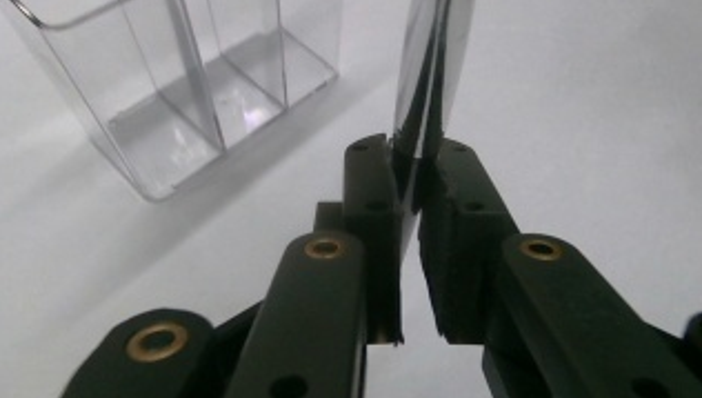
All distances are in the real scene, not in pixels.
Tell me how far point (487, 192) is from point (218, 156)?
0.600 feet

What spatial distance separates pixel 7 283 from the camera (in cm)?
21.2

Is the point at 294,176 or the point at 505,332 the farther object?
the point at 294,176

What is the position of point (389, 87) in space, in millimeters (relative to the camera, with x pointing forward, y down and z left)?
(282, -64, -23)

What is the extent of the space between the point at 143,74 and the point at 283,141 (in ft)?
0.296

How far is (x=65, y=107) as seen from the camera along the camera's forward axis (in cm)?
26.2

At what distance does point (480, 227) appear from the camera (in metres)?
0.087

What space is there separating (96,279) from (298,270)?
174mm

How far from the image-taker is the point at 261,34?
0.692 ft

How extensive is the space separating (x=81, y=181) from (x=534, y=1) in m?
0.300

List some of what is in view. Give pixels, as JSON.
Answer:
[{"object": "clear box", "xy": [174, 65]}]

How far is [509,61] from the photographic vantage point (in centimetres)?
29.9

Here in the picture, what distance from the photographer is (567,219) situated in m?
0.242

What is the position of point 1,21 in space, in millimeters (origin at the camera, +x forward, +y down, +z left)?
(293, -102, 200)

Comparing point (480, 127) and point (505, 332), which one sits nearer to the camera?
point (505, 332)

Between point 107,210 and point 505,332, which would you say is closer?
point 505,332

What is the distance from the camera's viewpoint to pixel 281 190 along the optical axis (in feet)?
0.798

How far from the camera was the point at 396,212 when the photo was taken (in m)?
0.088
